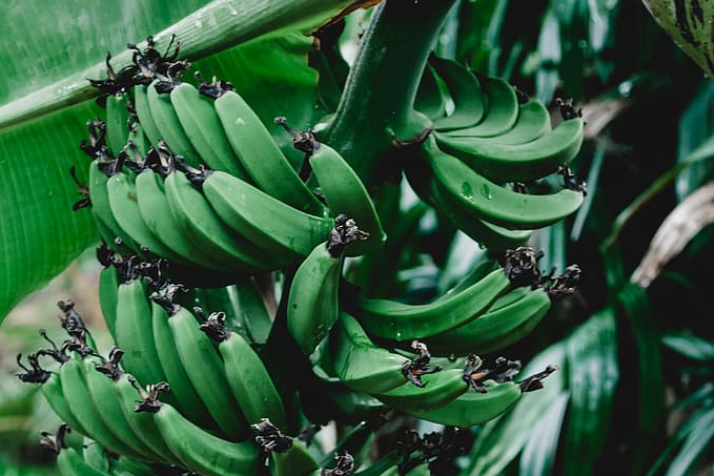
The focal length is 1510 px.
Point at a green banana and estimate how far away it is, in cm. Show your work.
Location: (500, 197)
Edges: (431, 173), (569, 216)
Size in the image = sqrt((569 - 431)^2 + (216 - 173)^2) = 145 px
Actual size: about 10.9 cm
Distance = focal length * actual size / size in the image = 1510 * 10.9 / 145 = 113.5 cm
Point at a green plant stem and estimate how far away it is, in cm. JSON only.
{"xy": [390, 71], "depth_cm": 111.9}
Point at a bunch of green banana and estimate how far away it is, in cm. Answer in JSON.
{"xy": [292, 316], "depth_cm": 107.2}
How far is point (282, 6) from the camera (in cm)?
112.5
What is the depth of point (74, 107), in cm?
127.6
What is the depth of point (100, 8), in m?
1.28
